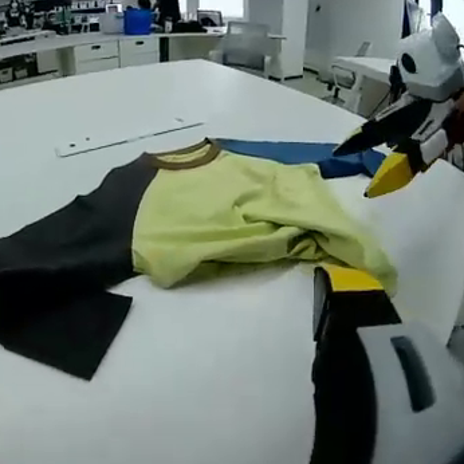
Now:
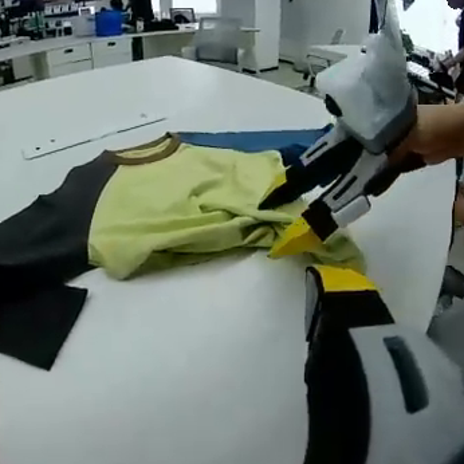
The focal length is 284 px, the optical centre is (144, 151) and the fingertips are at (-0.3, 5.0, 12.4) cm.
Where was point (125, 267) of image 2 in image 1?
[171, 276]
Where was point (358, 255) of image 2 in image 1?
[392, 272]
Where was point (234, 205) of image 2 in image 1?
[278, 216]
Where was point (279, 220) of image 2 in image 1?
[324, 230]
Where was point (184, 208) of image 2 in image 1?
[228, 218]
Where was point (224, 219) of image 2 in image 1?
[270, 230]
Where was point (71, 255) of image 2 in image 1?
[113, 261]
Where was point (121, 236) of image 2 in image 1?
[165, 244]
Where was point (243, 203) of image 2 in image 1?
[286, 215]
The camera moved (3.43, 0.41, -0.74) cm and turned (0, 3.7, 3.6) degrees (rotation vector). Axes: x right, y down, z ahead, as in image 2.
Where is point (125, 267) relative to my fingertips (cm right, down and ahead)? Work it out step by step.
Match in image 1: (171, 276)
Lens distortion: too large to triangulate
Estimated depth ≈ 24.9 cm
Right of the camera ≈ -1.8 cm
Down from the camera ≈ 10.9 cm
Offset = (right, down, depth) − fingertips = (-1.8, 10.9, 24.9) − (-0.3, 5.0, 12.4) = (-1.5, 5.9, 12.5) cm
Between the fingers? no
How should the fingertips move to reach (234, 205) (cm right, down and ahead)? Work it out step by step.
Match in image 1: (278, 216)
Lens distortion: too large to triangulate
Estimated depth ≈ 28.8 cm
Right of the camera ≈ 9.6 cm
Down from the camera ≈ 5.8 cm
Offset = (right, down, depth) − fingertips = (9.6, 5.8, 28.8) − (-0.3, 5.0, 12.4) = (9.9, 0.8, 16.4) cm
Between the fingers? no
